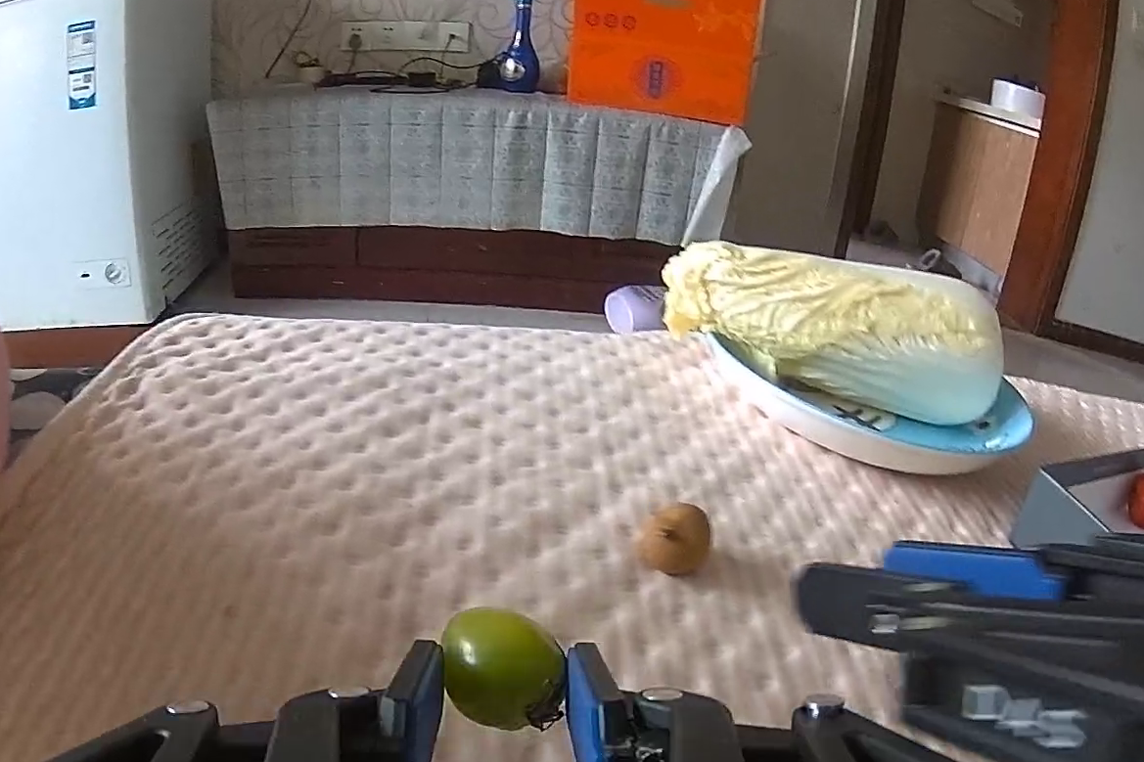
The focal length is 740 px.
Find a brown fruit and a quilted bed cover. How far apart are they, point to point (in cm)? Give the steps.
Brown fruit: pixel (675, 539), depth ≈ 25.3 cm
Quilted bed cover: pixel (313, 463), depth ≈ 30.2 cm
Offset in the image plane ≈ 14.3 cm
Depth offset = 30.2 − 25.3 = 4.9 cm
Straight-line distance = √(offset in the image plane² + depth offset²) = √(14.3² + 4.9²) = 15.1 cm
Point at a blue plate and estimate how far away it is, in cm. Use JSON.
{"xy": [900, 453], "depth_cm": 30.4}
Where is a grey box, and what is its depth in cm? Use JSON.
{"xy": [1096, 482], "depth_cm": 29.0}
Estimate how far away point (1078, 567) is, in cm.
14.0
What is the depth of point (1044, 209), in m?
1.989
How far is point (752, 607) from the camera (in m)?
0.250
